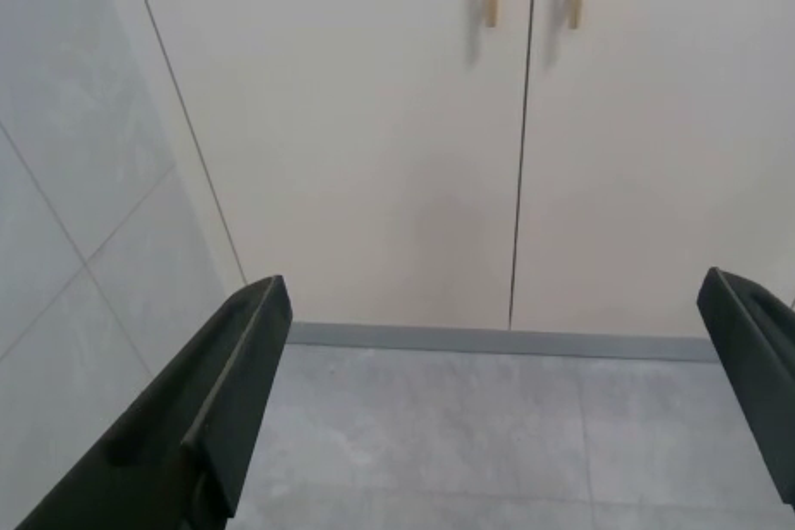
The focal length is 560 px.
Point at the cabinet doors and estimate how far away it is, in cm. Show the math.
Pixel: (422, 155)
Opposite edges: (209, 164), (517, 164)
Size in the image = 517 - 209 = 308 px
True size ≈ 38.3 cm
Distance = focal length * true size / size in the image = 560 * 38.3 / 308 = 69.6 cm
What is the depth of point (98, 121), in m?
0.553
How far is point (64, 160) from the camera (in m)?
0.510
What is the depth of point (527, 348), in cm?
98.6
